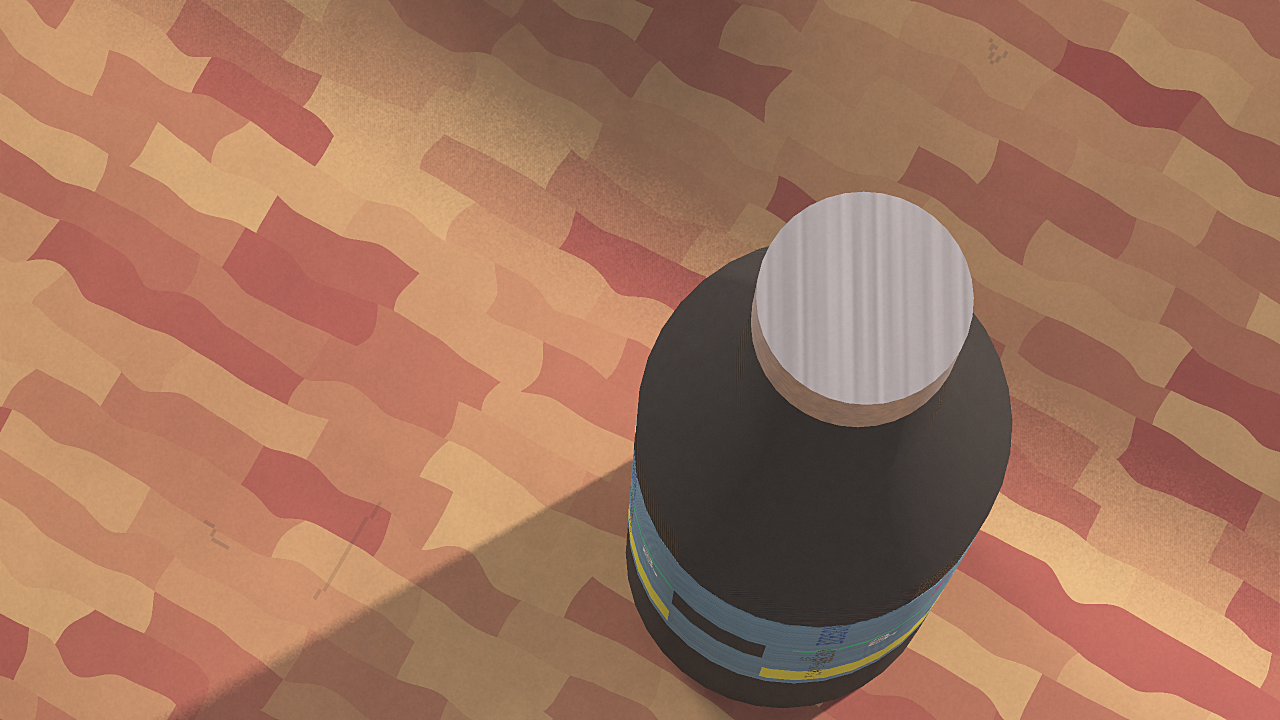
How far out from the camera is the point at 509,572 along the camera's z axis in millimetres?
798

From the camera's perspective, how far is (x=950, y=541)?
65.5cm

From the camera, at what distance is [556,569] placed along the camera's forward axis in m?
0.798

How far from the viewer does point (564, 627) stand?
0.796 meters

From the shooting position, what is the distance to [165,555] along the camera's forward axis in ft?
2.617

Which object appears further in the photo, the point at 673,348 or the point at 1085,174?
the point at 1085,174

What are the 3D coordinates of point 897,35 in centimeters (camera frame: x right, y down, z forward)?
(5.1, -6.4, 82.0)

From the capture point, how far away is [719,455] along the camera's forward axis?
0.636 metres

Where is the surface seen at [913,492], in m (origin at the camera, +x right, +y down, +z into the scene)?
(0.042, 0.020, 0.634)

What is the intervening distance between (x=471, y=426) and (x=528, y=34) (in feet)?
0.260

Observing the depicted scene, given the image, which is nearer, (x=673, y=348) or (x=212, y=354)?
(x=673, y=348)

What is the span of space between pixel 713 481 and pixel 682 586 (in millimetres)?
61

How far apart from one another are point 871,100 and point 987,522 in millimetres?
86

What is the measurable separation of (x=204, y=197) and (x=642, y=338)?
90 millimetres

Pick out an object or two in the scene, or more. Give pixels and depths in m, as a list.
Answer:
- bottle (814, 453): 0.610 m

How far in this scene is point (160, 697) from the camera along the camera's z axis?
2.599ft

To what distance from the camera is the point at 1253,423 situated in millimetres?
806

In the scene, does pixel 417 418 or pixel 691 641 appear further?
pixel 417 418
